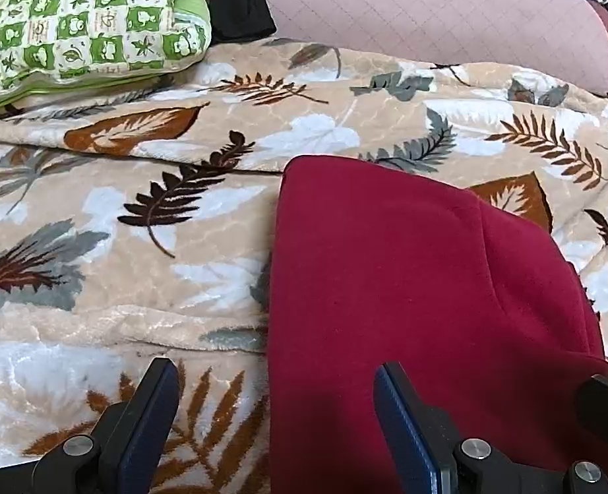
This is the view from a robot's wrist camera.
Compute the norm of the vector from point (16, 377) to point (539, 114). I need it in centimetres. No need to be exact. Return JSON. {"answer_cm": 63}
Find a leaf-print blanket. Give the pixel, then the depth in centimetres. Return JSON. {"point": [49, 302], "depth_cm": 24}
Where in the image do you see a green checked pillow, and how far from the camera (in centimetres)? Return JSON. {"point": [62, 39], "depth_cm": 40}
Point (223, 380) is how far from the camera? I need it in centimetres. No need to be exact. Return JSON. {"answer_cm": 22}
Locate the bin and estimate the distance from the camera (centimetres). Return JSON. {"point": null, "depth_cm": null}
